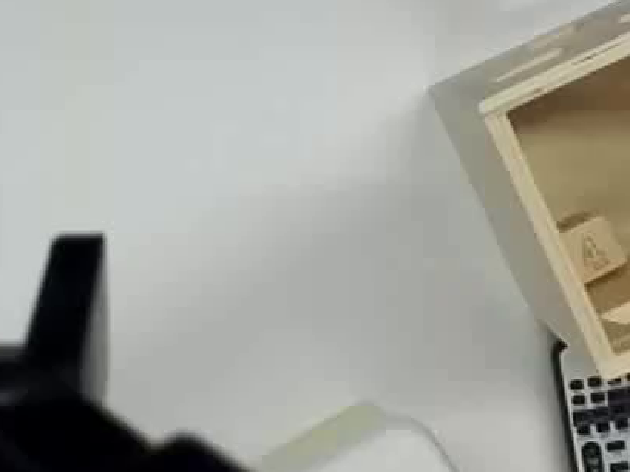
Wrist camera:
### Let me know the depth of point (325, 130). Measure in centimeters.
65.2

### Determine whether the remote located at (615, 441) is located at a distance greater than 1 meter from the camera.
no

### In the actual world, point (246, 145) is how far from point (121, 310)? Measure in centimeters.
12.2

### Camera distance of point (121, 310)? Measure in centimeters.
66.3

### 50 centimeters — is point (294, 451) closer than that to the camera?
no

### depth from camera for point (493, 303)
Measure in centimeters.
67.3

